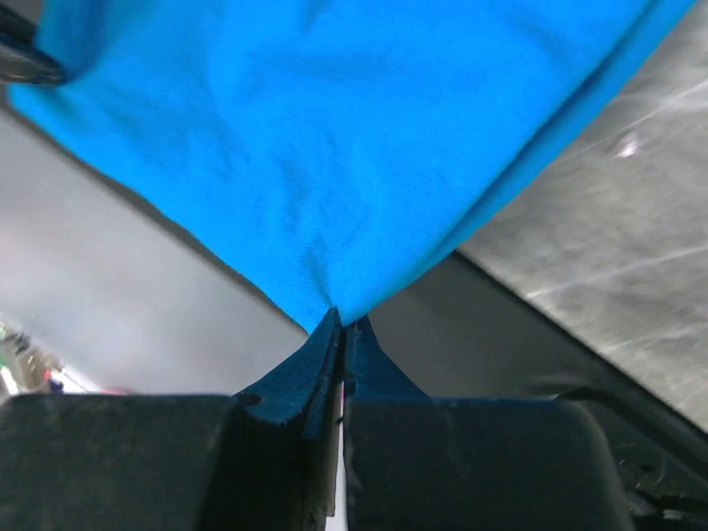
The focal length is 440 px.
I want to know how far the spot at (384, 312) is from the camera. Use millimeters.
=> roughly 232 mm
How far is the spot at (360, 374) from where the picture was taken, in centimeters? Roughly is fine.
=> roughly 9 cm
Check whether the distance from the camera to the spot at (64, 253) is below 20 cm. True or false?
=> false
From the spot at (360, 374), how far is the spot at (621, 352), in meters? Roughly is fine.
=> roughly 0.15 m
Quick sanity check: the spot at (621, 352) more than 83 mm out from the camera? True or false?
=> true
